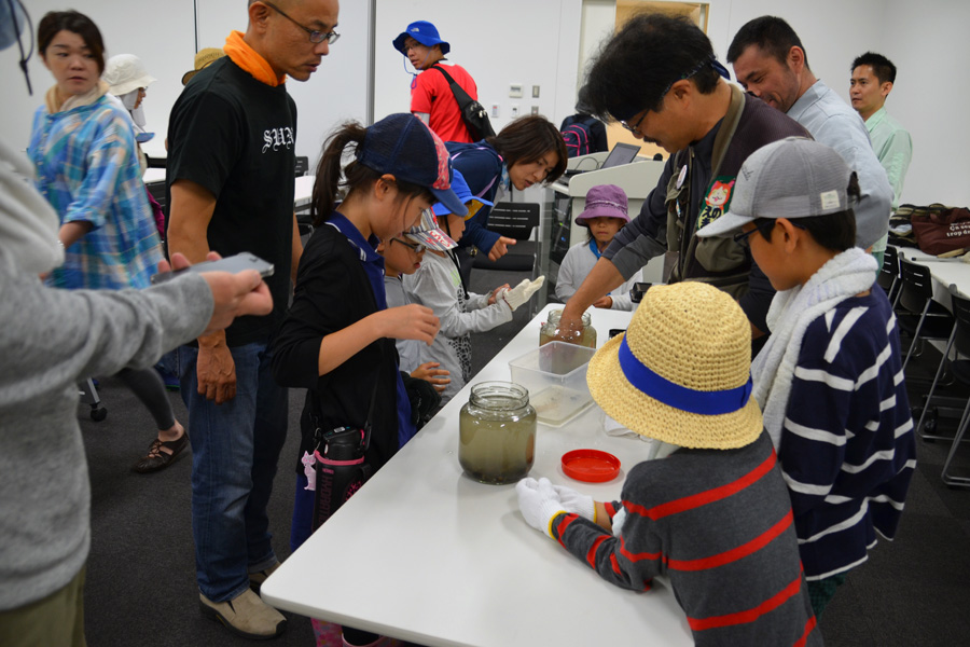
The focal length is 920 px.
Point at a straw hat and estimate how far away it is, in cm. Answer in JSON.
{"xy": [681, 370], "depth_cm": 118.2}
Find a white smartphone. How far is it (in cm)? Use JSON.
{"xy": [223, 266], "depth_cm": 112.1}
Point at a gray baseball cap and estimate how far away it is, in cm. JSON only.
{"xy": [786, 186], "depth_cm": 132.9}
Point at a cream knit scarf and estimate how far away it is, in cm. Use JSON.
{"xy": [794, 327], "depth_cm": 131.9}
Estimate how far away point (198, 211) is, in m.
1.666
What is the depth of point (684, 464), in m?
1.190
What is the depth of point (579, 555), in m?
1.315
